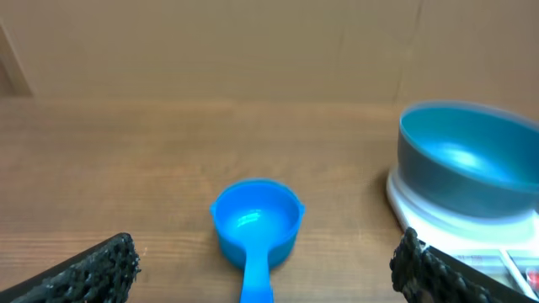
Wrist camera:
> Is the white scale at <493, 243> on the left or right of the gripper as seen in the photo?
Right.
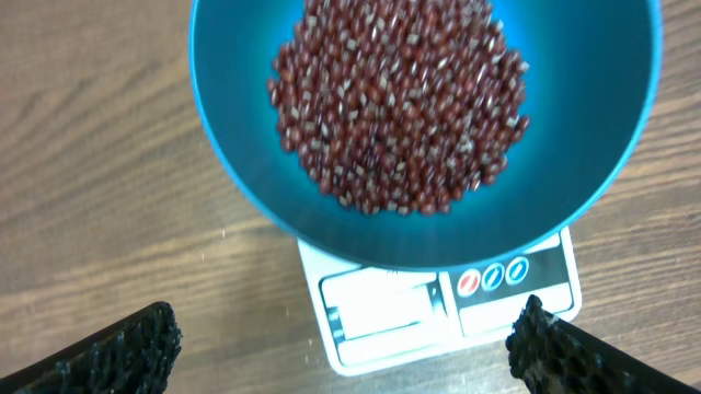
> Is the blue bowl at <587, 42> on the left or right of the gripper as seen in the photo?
Right.
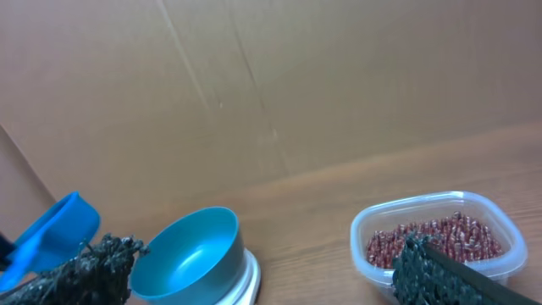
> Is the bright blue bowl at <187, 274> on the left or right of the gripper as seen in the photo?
Left.
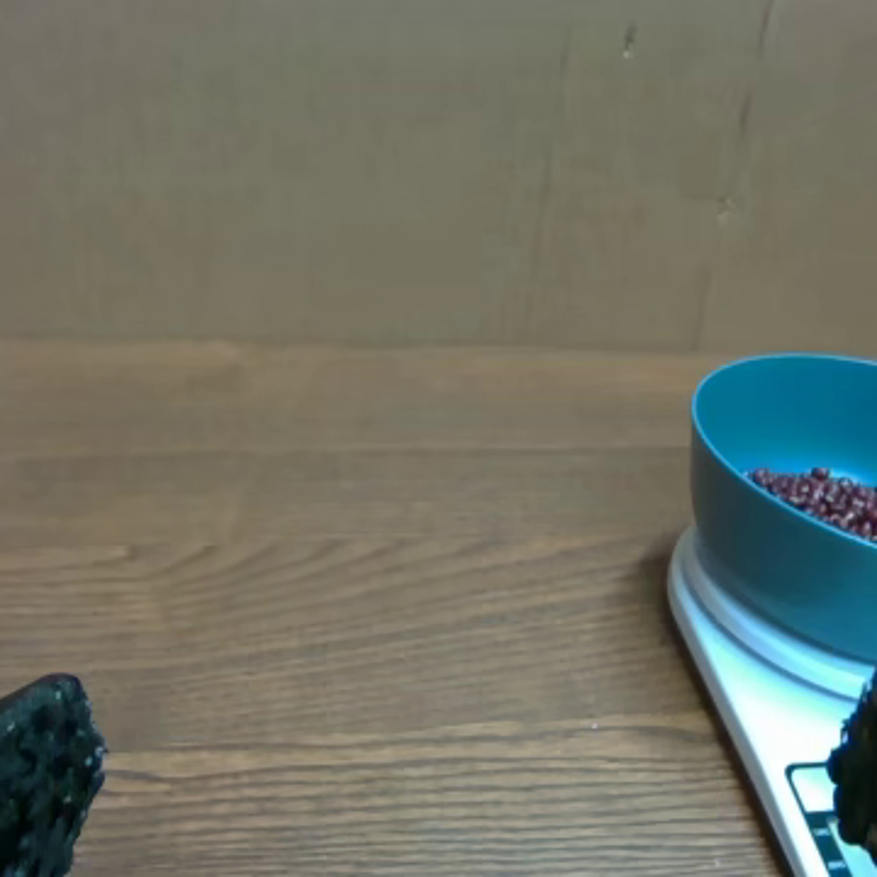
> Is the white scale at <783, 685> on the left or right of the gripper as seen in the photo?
Right.
